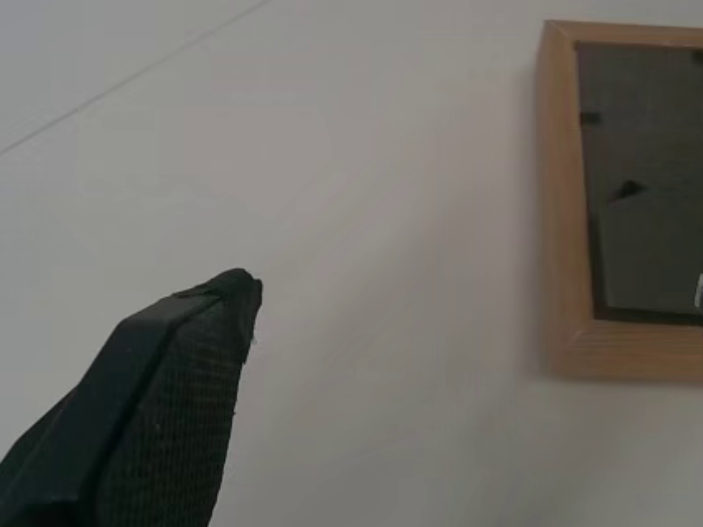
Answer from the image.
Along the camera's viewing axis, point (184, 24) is 24 centimeters out.
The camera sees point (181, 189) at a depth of 21 centimeters.
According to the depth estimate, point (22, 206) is 21 centimeters from the camera.
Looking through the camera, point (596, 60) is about 20 centimeters away.
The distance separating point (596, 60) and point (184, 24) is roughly 15 centimeters.
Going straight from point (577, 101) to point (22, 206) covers 17 centimeters.
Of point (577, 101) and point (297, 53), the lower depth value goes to point (577, 101).
